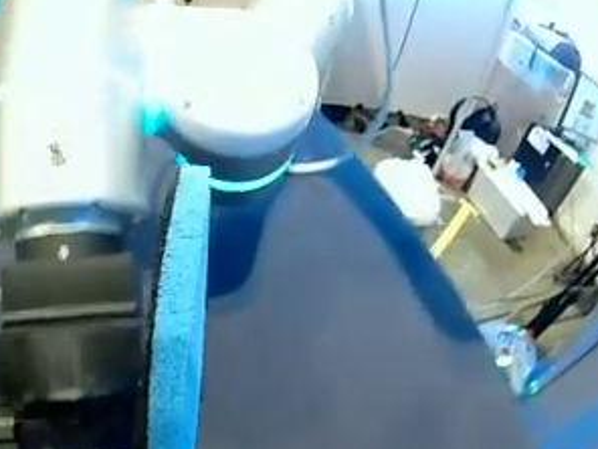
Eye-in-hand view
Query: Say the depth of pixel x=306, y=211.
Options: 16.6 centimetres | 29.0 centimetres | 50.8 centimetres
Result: 50.8 centimetres
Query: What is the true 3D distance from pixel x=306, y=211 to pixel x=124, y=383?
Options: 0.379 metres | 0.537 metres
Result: 0.379 metres
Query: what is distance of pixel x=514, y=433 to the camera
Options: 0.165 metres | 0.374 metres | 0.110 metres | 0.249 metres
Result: 0.374 metres
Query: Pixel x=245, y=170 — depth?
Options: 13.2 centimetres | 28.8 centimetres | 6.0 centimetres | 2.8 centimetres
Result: 28.8 centimetres
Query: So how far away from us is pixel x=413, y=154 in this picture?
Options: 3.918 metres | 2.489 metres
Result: 2.489 metres
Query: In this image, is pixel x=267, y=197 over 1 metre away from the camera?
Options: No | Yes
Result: No
